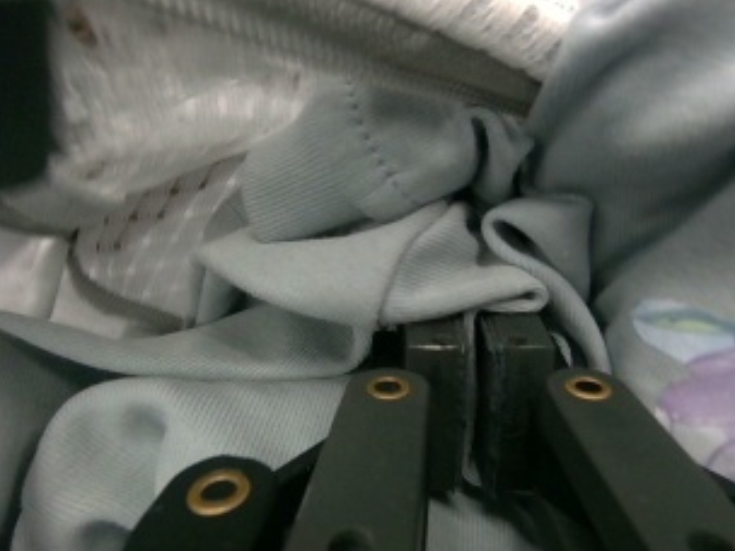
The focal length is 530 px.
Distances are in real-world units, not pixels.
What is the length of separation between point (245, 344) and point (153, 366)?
17 mm

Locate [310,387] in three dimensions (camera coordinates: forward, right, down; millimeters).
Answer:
(93, -10, 20)

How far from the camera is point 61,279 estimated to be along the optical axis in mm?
173

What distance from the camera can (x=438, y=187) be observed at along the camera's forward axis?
0.289 ft

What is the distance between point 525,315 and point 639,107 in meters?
0.036

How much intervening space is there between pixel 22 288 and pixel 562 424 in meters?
0.171

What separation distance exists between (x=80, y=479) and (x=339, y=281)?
56mm

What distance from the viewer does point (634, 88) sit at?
0.245 feet

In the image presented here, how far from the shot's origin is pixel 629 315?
0.088m

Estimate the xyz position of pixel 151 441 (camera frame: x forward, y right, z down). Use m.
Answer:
(0.094, -0.037, 0.029)

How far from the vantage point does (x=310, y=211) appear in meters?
0.091

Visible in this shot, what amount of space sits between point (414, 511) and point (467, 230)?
0.050 meters

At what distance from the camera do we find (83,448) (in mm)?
95

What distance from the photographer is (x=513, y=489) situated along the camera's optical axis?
78 mm

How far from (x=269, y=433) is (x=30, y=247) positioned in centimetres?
13.7

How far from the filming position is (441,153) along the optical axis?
0.280 feet

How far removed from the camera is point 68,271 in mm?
174

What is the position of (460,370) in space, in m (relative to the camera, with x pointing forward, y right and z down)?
(0.078, 0.014, 0.014)
